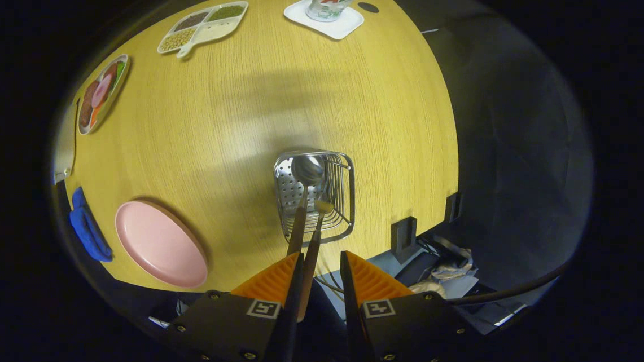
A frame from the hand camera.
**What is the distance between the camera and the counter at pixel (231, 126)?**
226 mm

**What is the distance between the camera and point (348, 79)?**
254 mm

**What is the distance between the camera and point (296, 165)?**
244 mm

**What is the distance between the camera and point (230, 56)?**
197 mm

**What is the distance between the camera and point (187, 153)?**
215 mm

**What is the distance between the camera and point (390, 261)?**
1128 mm

